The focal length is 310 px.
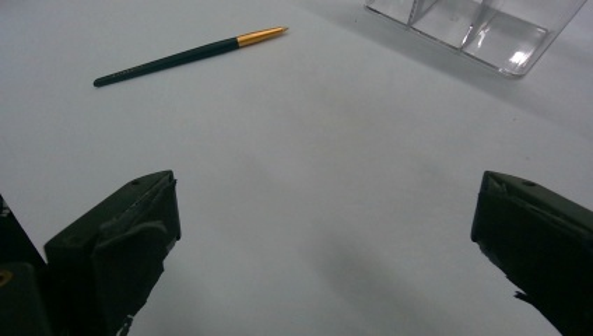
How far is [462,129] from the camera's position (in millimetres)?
185

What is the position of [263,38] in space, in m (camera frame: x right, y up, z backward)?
(-0.025, 0.098, -0.231)

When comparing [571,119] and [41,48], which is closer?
[571,119]

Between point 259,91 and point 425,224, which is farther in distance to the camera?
point 259,91

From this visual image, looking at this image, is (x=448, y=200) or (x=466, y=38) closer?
(x=448, y=200)

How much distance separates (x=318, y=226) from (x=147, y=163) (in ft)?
0.368

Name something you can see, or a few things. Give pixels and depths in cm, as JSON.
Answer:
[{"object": "pen", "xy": [189, 55], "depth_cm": 22.5}, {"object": "organiser", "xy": [474, 27], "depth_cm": 20.7}]

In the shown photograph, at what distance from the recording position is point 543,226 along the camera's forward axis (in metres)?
0.067

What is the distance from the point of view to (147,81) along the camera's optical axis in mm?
222

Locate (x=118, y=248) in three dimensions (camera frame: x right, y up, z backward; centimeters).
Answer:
(-3.6, -1.6, -6.2)

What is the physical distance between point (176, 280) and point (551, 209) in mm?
154

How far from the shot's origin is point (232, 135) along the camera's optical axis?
7.63 inches

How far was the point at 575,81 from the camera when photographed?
0.197 meters

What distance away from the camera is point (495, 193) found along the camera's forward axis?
0.078m

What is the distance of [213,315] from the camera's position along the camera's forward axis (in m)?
0.145

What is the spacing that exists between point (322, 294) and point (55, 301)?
113 mm

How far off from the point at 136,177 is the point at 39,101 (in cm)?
11.0

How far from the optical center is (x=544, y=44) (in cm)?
20.8
